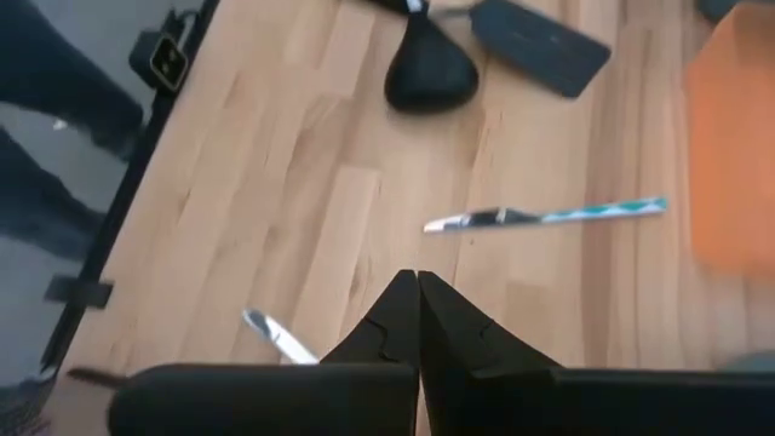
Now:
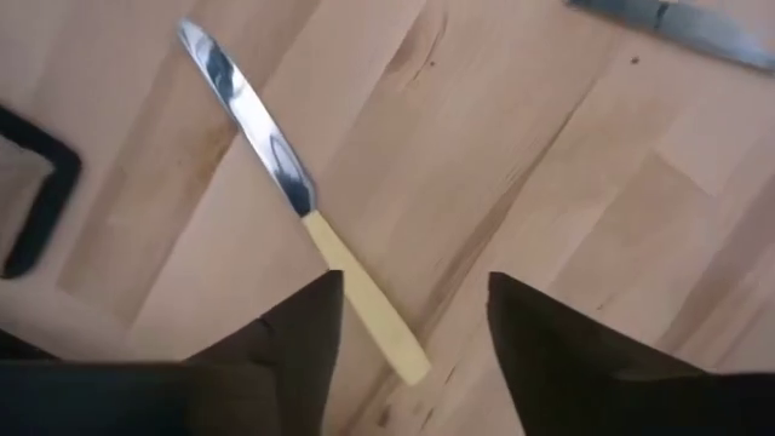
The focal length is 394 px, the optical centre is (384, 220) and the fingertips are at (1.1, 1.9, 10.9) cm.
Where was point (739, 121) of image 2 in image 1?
[544, 249]
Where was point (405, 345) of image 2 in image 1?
out of view
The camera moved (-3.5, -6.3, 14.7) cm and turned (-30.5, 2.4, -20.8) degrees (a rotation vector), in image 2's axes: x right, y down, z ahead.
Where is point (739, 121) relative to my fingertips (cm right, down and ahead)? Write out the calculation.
Match in image 1: (544, 249)
Lens distortion: small
With the camera's turn undone = (544, 249) rotated by (30.5, -2.4, 20.8) degrees = (553, 91)
Shift in x = 553 − 739 = -186 px
Pixels from centre = 553 − 384 = 169 px
Depth = (focal length × move right − pixels from centre × move ahead) ÷ shift = (394 × (-3.5) − 169 × 14.7) ÷ (-186) = (-1379 − 2484.3) ÷ (-186) = -3863.3 ÷ (-186) = 20.8 cm
Right of the camera ≈ 19.0 cm
Down from the camera ≈ -5.3 cm
Offset = (right, down, depth) − fingertips = (19.0, -5.3, 20.8) − (1.1, 1.9, 10.9) = (17.9, -7.2, 9.9) cm
If I closed now, would that point be between the fingertips? no
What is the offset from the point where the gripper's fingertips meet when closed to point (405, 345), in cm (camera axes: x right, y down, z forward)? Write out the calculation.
Match in image 1: out of view, so can't triangulate
Depth ≈ 21.4 cm
Right of the camera = (x − centre x) × depth ÷ focal length = (405 − 384) × 21.4 ÷ 394 = 1.1 cm
Down from the camera = (y − centre y) × depth ÷ focal length = (345 − 220) × 21.4 ÷ 394 = 6.8 cm
Offset = (right, down, depth) − fingertips = (1.1, 6.8, 21.4) − (1.1, 1.9, 10.9) = (0.0, 4.9, 10.5) cm
If I closed now, would that point be between the fingertips? no
